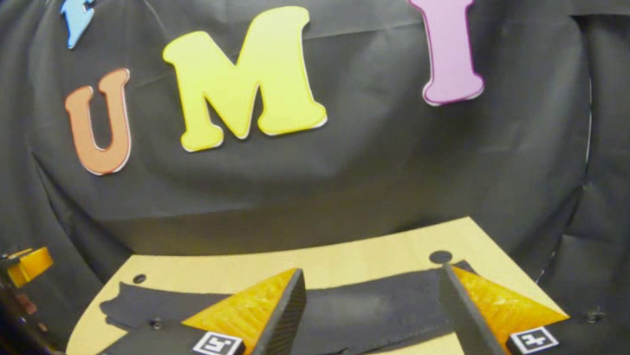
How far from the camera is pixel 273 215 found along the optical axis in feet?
2.11

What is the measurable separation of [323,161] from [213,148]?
9.21 inches

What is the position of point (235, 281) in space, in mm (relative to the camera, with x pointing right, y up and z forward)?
(-198, -278, 603)

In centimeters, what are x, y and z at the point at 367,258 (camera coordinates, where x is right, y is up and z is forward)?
(11.2, -20.6, 59.2)

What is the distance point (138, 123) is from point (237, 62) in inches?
11.13

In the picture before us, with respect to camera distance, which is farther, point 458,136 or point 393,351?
point 458,136

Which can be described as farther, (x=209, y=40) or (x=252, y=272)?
(x=252, y=272)

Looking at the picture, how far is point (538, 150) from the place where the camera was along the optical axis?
0.53m

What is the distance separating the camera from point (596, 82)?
39.8 cm

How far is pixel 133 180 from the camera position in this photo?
601 mm

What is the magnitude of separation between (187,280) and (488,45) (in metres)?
0.95

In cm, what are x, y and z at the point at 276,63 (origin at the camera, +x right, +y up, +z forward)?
(-7.8, 23.4, 47.3)

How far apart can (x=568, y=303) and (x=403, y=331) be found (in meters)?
0.84

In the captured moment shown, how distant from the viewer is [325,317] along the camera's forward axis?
43.9 centimetres

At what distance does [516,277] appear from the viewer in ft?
1.31

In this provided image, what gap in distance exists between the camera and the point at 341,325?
1.345ft

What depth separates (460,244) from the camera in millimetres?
549

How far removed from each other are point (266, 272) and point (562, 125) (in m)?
0.85

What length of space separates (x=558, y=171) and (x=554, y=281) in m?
0.50

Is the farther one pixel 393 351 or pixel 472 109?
pixel 472 109

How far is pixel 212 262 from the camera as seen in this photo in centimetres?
69.7
